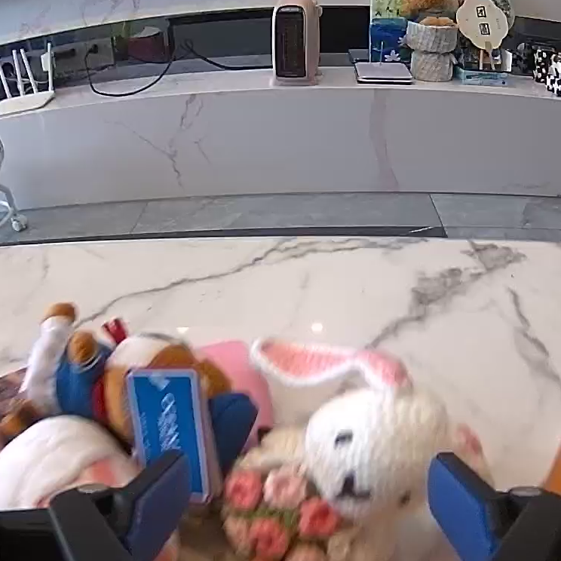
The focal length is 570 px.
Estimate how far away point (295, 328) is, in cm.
41.2
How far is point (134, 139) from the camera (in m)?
1.411
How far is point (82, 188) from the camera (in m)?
1.490
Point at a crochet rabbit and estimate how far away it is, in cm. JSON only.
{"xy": [369, 444], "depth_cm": 20.7}
